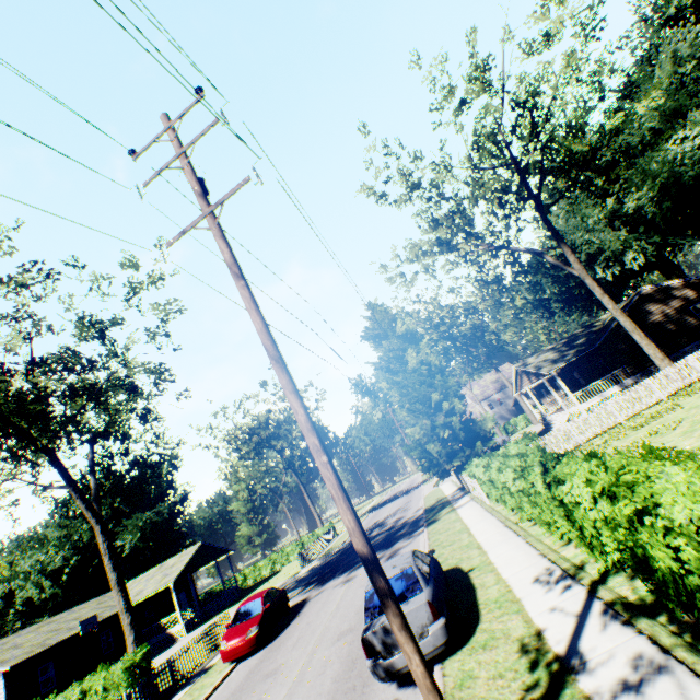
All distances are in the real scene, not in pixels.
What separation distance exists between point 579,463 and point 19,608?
2568 inches

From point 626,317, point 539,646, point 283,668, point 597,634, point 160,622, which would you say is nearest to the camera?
point 597,634

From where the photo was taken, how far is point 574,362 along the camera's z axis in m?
34.8

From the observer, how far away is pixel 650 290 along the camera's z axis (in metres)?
29.5

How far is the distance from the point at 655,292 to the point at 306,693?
36389mm

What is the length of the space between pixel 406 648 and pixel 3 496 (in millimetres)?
29302

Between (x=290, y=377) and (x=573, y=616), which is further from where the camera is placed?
(x=573, y=616)

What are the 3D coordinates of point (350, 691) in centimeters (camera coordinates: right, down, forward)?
(1, 750, 768)

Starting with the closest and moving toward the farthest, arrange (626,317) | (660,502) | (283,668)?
(660,502) → (283,668) → (626,317)

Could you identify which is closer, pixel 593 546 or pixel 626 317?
pixel 593 546

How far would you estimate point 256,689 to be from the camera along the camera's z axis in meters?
10.6

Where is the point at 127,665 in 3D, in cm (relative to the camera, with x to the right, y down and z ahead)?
(-910, 1290, 1430)

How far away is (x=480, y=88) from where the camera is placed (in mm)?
20531

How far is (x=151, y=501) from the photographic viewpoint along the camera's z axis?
5509cm

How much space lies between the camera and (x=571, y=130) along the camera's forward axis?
20.6 metres

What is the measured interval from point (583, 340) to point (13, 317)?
127ft

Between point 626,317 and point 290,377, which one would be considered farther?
point 626,317

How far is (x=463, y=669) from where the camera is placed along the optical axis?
6.18 m

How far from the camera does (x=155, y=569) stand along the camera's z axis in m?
36.9

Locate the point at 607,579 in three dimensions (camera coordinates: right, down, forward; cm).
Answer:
(491, 437, 667)

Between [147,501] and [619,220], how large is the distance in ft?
236

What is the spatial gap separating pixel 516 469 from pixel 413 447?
57.9 feet

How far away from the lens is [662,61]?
3170 centimetres
